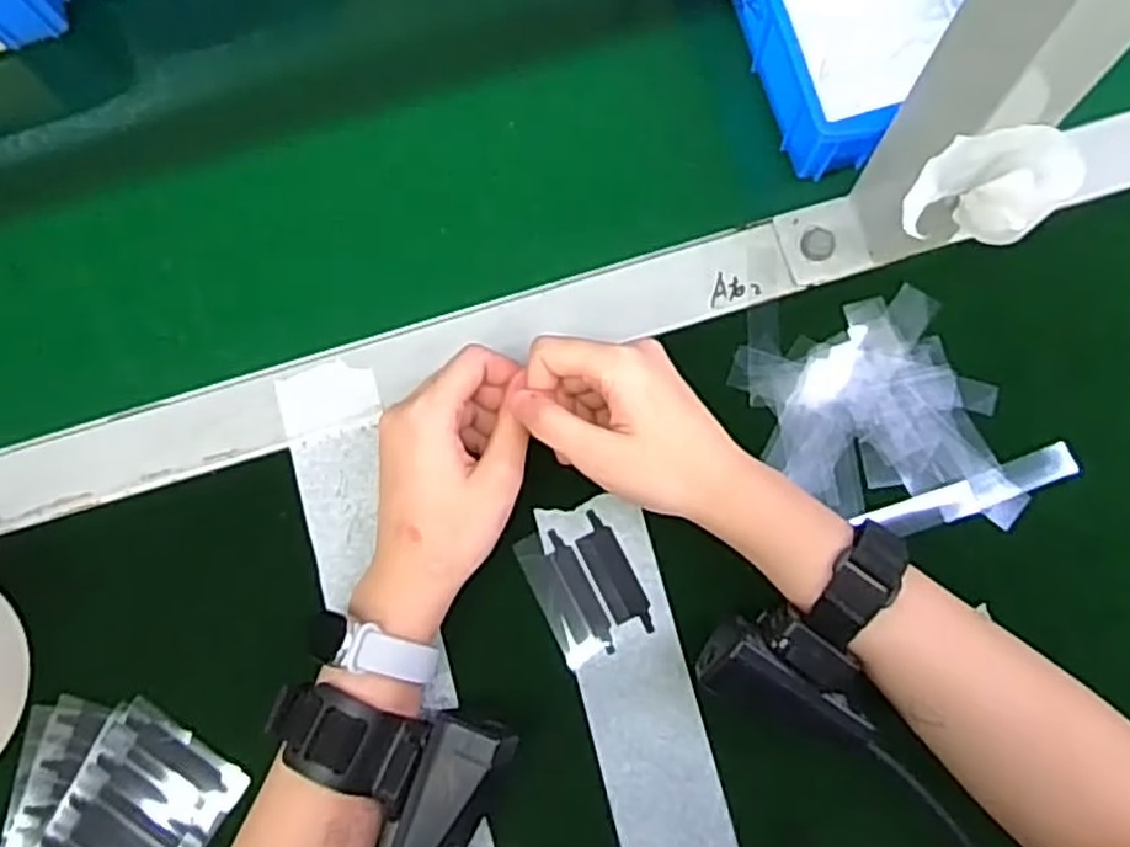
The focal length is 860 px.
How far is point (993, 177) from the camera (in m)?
0.34
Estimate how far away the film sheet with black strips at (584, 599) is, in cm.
41.0
